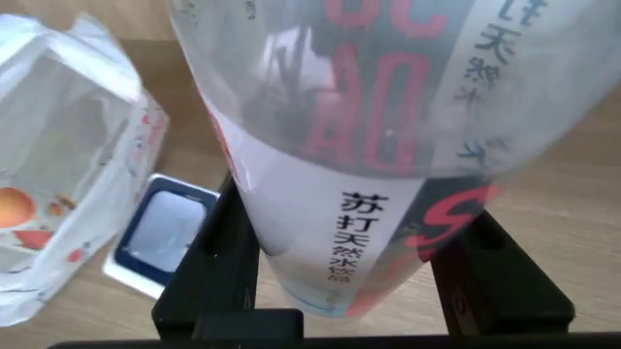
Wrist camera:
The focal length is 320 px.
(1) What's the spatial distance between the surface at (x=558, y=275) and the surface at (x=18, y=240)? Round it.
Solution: 0.52 metres
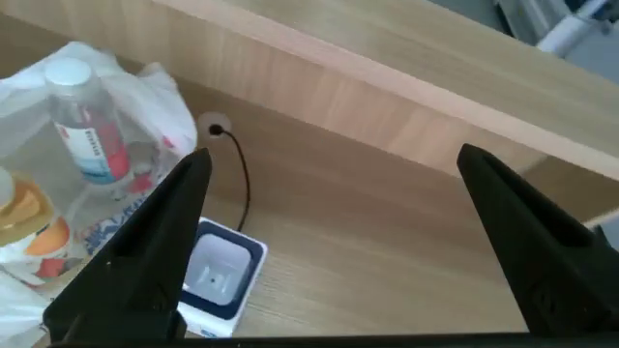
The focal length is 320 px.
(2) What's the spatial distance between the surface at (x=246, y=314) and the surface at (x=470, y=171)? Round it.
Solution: 0.36 metres
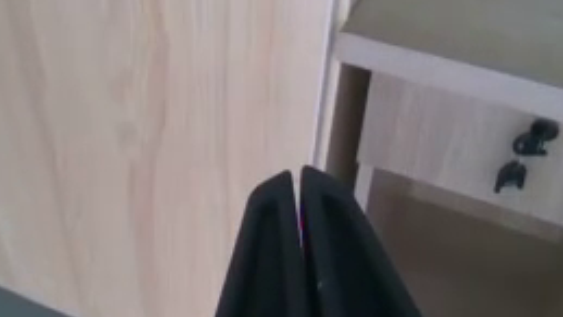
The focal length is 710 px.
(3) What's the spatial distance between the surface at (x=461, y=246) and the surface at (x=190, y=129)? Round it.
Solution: 0.55 metres
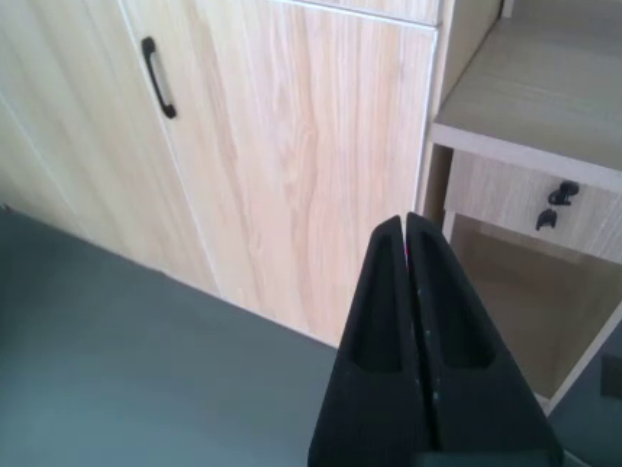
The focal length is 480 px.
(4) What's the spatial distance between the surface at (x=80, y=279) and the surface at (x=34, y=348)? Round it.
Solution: 0.19 metres
